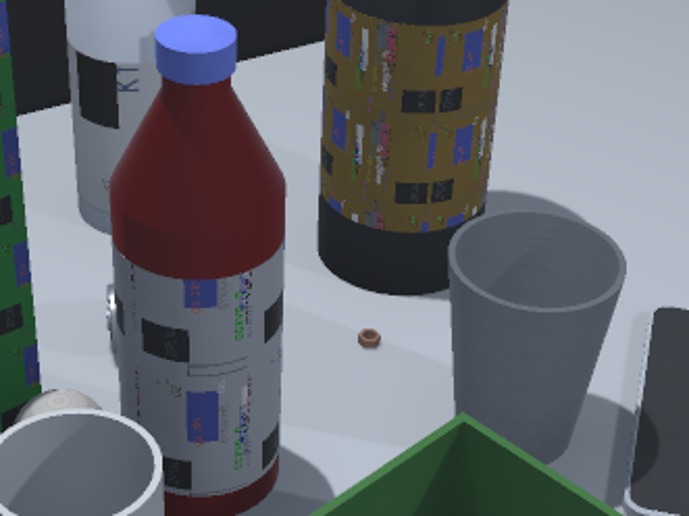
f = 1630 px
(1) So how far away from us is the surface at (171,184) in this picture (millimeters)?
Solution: About 612 millimeters
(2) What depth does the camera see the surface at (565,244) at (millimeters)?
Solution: About 734 millimeters
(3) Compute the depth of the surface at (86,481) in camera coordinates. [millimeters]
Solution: About 656 millimeters
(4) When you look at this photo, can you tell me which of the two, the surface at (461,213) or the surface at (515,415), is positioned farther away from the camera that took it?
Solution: The surface at (461,213)
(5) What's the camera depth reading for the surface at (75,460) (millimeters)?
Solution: About 649 millimeters
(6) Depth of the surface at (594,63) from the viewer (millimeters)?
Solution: About 1057 millimeters
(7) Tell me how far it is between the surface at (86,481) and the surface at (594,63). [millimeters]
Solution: About 528 millimeters
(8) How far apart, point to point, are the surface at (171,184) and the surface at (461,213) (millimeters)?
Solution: About 245 millimeters
